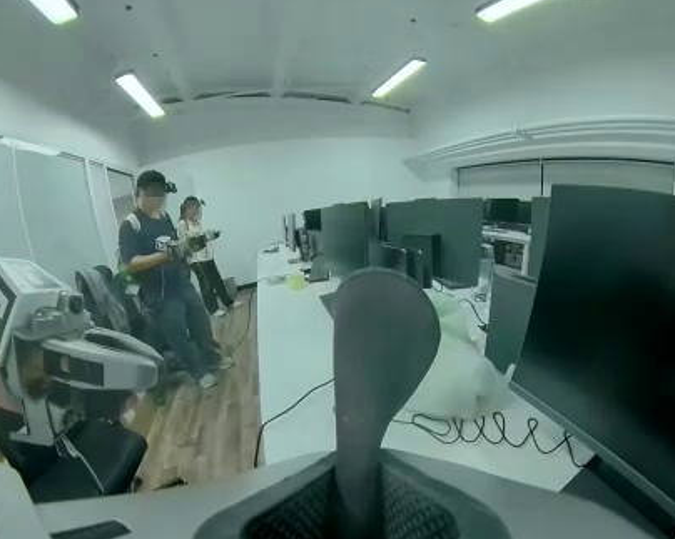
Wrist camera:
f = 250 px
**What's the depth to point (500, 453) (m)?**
0.32

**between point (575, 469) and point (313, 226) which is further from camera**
point (313, 226)

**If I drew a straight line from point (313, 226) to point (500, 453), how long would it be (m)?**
2.96

